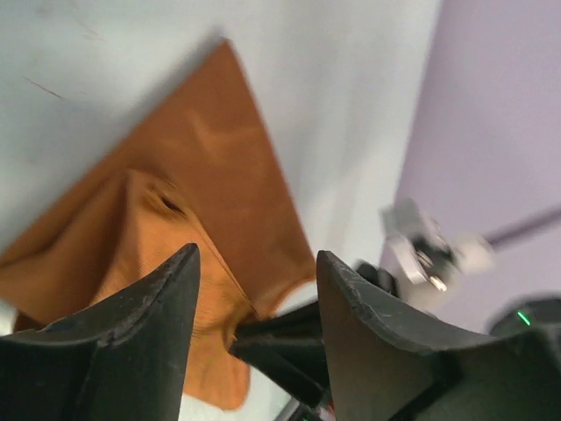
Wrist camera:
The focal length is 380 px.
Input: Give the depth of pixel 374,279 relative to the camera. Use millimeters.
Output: 269 millimeters
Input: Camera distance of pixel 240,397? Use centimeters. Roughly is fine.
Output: 31 centimeters
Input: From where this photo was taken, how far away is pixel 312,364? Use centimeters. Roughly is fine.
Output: 27 centimeters
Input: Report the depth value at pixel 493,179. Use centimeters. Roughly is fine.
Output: 58 centimeters
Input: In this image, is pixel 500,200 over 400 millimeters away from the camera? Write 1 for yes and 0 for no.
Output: 1
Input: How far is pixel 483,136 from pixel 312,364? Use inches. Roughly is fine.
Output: 18 inches
